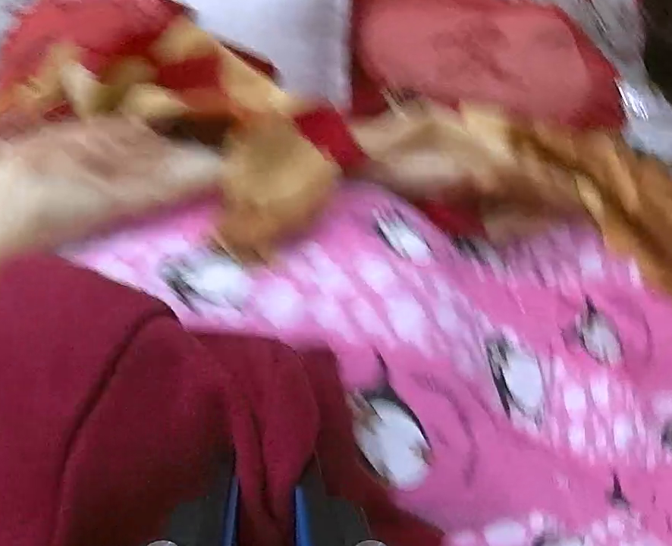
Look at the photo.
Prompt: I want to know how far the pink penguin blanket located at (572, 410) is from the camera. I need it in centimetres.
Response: 26.0cm.

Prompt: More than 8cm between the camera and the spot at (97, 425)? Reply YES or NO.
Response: YES.

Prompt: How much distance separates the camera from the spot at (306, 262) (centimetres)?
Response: 25.6cm.

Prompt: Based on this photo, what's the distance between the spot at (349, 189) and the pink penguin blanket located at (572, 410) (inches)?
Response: 8.2in.

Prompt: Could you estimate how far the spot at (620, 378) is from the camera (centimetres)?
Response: 27.8cm.

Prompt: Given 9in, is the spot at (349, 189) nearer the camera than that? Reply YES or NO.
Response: NO.

